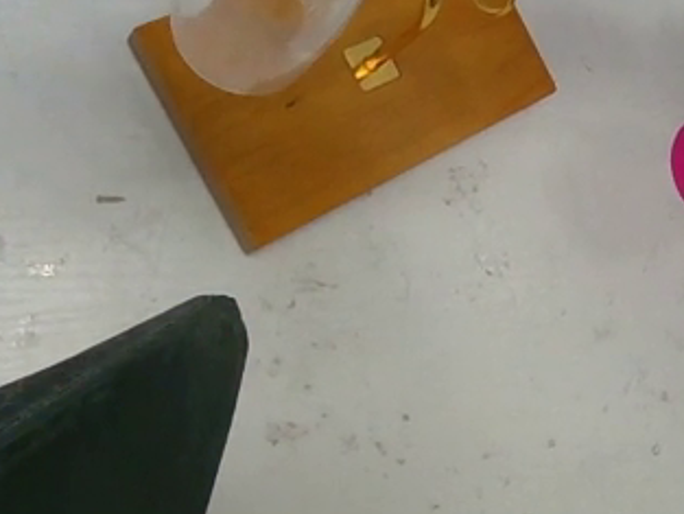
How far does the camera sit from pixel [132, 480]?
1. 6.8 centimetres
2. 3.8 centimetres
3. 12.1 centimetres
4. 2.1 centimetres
3
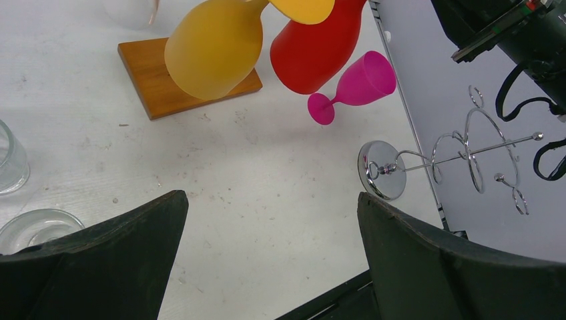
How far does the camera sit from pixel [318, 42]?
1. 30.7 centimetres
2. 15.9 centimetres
1
